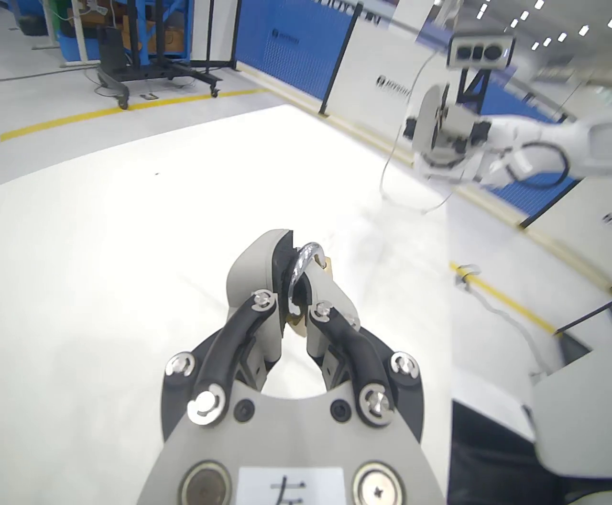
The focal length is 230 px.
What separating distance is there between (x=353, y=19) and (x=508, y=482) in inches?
137.38

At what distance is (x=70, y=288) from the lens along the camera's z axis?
201 mm

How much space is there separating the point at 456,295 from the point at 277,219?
5.262ft

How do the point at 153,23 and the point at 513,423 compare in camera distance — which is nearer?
the point at 513,423

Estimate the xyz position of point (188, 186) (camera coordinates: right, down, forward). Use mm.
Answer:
(-163, -100, 340)

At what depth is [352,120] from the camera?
282.7 cm

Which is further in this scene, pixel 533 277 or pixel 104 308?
pixel 533 277

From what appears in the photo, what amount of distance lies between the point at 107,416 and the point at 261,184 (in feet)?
1.164

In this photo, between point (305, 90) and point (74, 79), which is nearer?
point (74, 79)

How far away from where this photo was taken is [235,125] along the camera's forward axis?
1.711 ft

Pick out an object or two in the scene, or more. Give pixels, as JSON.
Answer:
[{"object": "lock", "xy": [309, 248]}]

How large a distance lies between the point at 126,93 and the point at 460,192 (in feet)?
11.282

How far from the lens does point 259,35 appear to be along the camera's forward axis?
2682mm

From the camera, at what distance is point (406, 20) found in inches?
84.72

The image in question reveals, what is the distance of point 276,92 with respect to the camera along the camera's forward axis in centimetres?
302.1

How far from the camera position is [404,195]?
609 mm

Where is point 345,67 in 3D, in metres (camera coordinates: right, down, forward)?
(0.560, -2.124, 2.523)

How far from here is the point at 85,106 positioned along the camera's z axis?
1.505m
